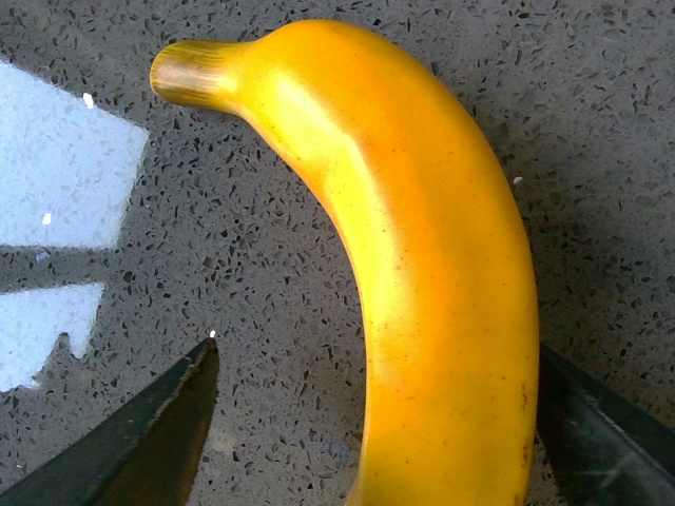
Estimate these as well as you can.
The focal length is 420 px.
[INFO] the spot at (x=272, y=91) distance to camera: 9.1 cm
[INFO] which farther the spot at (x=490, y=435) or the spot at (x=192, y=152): The spot at (x=192, y=152)
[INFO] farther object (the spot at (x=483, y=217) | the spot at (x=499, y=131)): The spot at (x=499, y=131)
